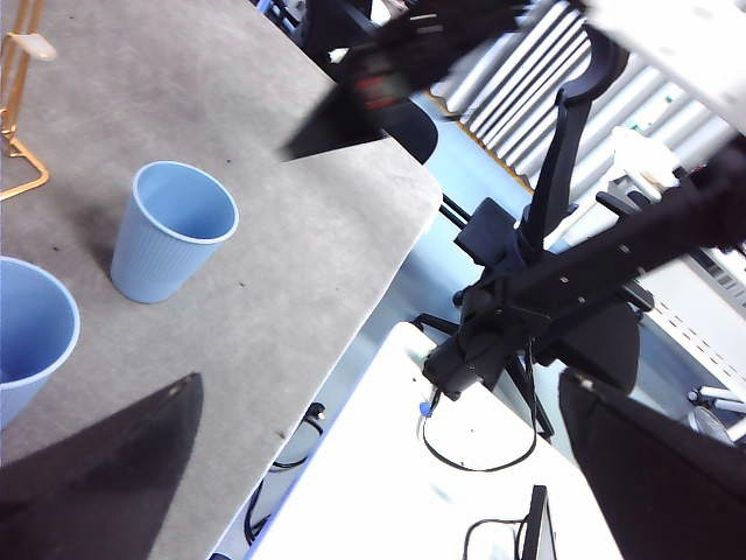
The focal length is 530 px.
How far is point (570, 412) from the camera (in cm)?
12.6
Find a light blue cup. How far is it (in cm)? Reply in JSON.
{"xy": [182, 215], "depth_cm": 45.8}
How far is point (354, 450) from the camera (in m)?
0.512
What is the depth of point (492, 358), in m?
0.586
